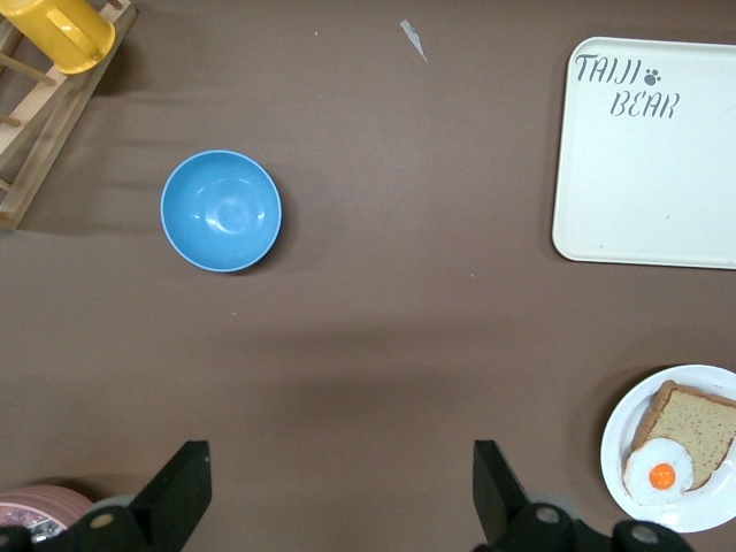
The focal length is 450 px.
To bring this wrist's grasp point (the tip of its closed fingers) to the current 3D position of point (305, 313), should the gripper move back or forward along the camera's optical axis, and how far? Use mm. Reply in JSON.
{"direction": "forward", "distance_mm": 394}

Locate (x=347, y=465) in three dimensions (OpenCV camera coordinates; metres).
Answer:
(-0.031, 0.239, 0.576)

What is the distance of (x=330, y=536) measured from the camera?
584mm

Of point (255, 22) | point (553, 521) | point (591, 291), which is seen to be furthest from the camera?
point (591, 291)

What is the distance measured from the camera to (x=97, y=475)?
1.884 ft

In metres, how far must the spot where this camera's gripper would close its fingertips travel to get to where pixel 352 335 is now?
0.397

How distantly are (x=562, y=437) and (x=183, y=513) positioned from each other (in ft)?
1.834

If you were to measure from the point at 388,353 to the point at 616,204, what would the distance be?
34.0cm

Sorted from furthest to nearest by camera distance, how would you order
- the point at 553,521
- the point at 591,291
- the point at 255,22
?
the point at 591,291, the point at 255,22, the point at 553,521

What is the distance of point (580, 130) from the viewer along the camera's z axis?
0.542 metres

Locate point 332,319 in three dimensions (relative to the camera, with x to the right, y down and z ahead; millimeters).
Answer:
(-48, 48, 559)

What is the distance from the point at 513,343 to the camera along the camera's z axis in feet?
1.853

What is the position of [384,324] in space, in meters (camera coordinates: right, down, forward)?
(0.016, 0.055, 0.560)

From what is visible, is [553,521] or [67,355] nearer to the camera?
[553,521]

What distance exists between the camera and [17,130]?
18.55 inches

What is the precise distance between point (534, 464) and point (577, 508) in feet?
0.286

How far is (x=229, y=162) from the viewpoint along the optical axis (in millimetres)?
507

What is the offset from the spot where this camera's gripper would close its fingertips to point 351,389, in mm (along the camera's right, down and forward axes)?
(-15, 75, 403)

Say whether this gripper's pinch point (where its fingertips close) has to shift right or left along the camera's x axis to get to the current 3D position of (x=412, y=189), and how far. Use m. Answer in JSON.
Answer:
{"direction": "right", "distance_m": 0.060}

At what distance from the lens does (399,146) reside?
0.541m

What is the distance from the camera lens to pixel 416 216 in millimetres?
549

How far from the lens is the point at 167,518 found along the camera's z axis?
11.9 cm

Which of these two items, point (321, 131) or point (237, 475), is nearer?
point (321, 131)

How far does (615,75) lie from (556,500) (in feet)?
1.789

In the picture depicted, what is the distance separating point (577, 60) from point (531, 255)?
0.241 metres

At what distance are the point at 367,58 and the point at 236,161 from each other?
200mm

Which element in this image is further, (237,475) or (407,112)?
(237,475)
